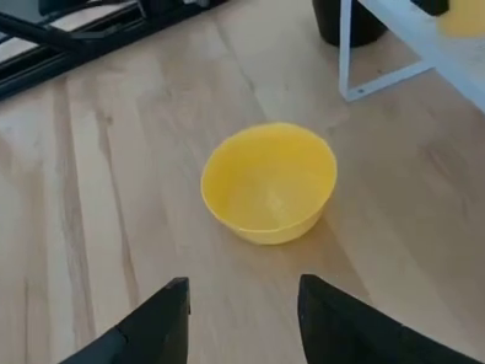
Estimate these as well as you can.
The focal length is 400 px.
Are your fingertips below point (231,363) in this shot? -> No.
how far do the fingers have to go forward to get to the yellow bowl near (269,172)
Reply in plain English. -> The forward offset of the yellow bowl near (269,172) from the gripper's fingertips along the approach axis is 0.295 m.
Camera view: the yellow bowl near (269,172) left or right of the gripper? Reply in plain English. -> In the photo, the yellow bowl near (269,172) is found to the right of the gripper.
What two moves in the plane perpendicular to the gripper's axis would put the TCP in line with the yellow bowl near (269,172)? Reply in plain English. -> To center the yellow bowl near (269,172) on the tool axis, the gripper moves 0.055 m right and 0.036 m down.
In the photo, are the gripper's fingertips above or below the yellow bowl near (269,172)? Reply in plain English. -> The gripper's fingertips appear below the yellow bowl near (269,172) in the photo.
